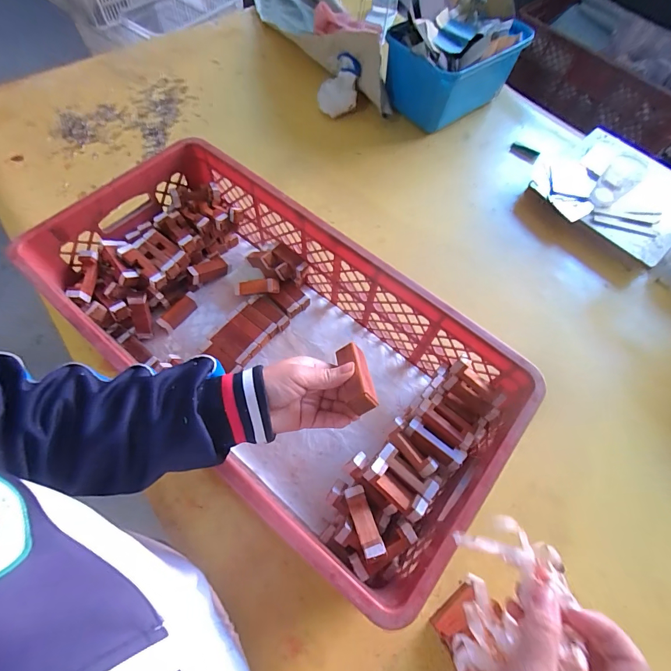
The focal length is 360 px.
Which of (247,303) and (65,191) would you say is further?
(65,191)

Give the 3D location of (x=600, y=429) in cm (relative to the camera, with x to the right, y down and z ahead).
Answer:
(44.1, 15.6, 60.0)

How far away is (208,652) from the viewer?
249mm

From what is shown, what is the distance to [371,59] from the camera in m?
0.80

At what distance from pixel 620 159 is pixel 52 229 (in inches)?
39.00

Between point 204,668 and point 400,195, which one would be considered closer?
point 204,668

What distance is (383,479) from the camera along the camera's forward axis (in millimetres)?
431

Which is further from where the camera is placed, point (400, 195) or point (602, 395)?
point (400, 195)

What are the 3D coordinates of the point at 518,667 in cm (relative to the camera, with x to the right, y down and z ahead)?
(10.6, 19.2, 21.0)

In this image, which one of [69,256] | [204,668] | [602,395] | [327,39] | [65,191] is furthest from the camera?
[327,39]

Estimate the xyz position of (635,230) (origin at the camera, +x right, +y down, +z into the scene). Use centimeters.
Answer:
(61.0, -21.4, 73.1)

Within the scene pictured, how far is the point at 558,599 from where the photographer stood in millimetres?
234

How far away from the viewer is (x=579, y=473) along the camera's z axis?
0.56 meters

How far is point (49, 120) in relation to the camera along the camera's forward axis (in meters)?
0.82

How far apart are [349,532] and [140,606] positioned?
0.28 metres

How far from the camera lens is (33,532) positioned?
0.19m

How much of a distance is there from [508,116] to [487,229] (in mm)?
402

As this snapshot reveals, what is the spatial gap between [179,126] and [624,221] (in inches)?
39.46

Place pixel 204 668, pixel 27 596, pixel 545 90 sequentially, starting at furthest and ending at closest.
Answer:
pixel 545 90 > pixel 204 668 > pixel 27 596

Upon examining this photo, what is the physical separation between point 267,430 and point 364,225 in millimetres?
552

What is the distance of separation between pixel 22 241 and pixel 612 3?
1.78 meters

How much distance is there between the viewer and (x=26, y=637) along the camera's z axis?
0.506 feet

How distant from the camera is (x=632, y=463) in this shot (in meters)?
0.58
